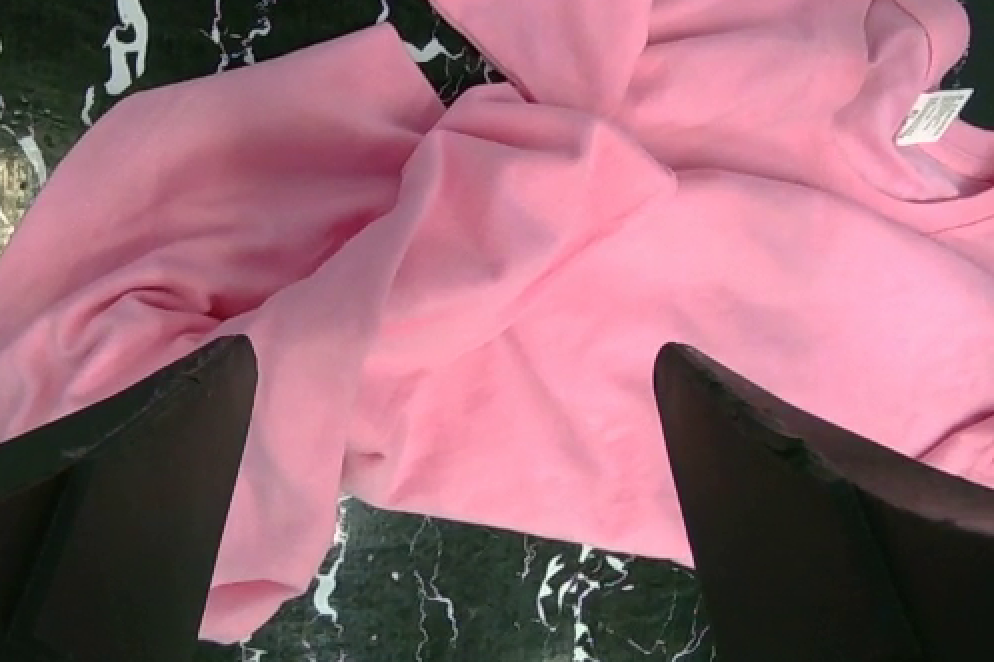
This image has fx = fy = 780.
How far does the TCP still need to travel forward to reach the level of the pink cloth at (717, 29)?
Looking down the gripper's axis, the fingertips are behind the pink cloth by 21.2 cm.
In which direction and by how much should the end effector translate sideways to align with the pink cloth?
Lining my fingers up with the pink cloth takes a sideways move of 10.9 cm right.
